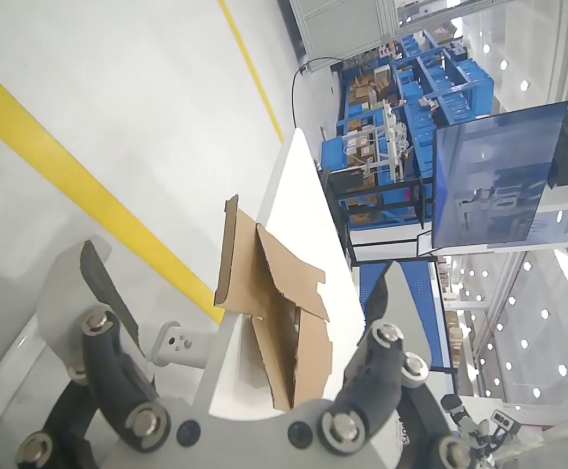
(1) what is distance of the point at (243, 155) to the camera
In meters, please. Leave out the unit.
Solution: 1.53
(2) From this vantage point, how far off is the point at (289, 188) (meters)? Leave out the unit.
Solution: 0.32
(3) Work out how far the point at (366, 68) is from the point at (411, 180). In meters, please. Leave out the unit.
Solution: 4.05
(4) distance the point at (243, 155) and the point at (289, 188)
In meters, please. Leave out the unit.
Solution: 1.30
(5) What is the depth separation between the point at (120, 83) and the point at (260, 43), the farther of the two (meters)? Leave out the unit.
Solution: 1.17
